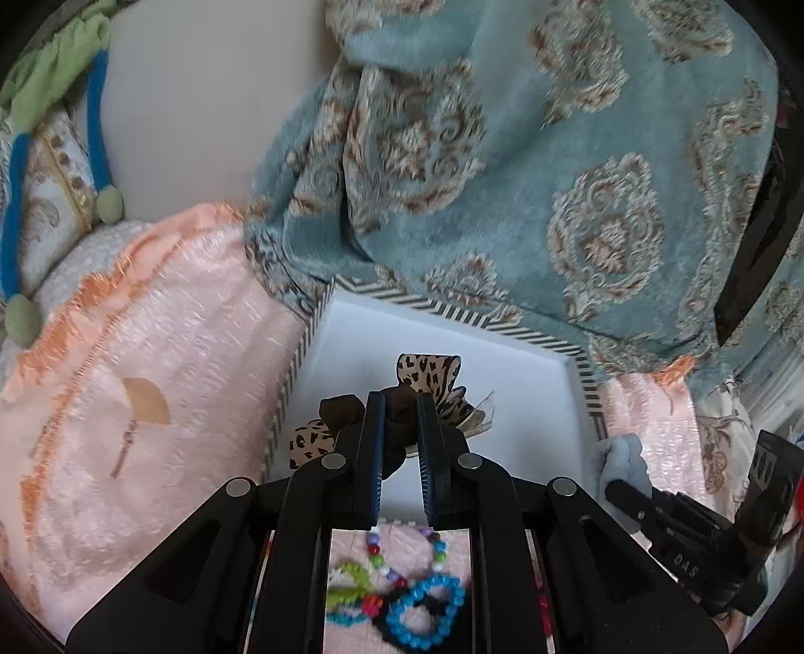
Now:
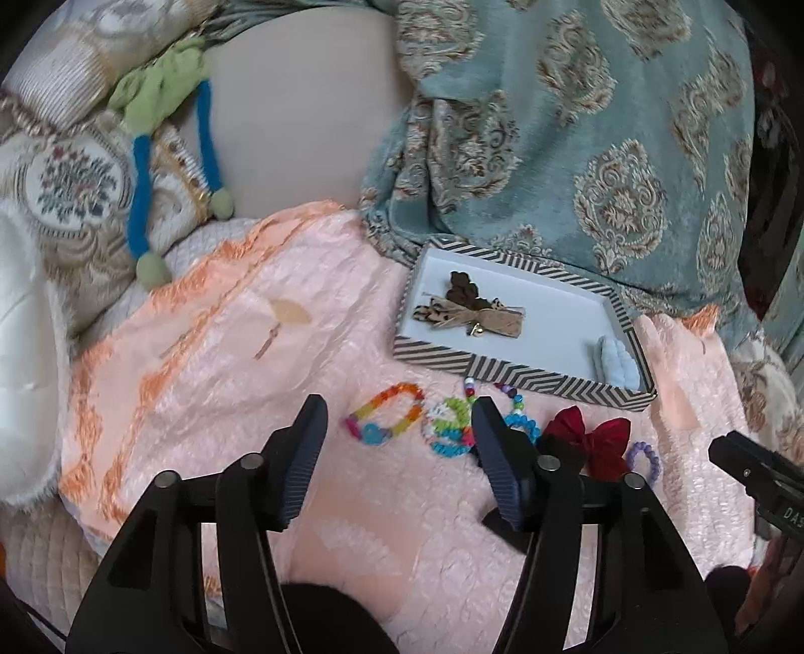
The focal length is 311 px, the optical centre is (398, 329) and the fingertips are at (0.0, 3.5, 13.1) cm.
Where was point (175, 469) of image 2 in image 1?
out of view
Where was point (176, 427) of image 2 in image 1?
[58, 571]
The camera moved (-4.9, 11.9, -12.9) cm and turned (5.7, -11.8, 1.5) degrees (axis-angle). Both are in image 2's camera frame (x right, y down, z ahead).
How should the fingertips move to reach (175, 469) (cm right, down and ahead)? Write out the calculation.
In image 1: out of view, so can't triangulate
Depth by eye ≈ 19.5 cm
Right of the camera ≈ -19.1 cm
Down from the camera ≈ 11.9 cm
Offset = (right, down, depth) - fingertips = (-19.1, 11.9, 19.5) - (0.0, 3.5, 13.1) = (-19.1, 8.4, 6.4) cm
Between the fingers? no
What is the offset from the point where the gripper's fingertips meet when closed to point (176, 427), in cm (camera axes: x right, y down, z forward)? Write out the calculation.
In image 1: (58, 571)
Lens distortion: too large to triangulate
Depth by eye ≈ 22.9 cm
Right of the camera ≈ -21.1 cm
Down from the camera ≈ 9.3 cm
Offset = (right, down, depth) - fingertips = (-21.1, 9.3, 22.9) - (0.0, 3.5, 13.1) = (-21.1, 5.8, 9.8) cm
Between the fingers? no
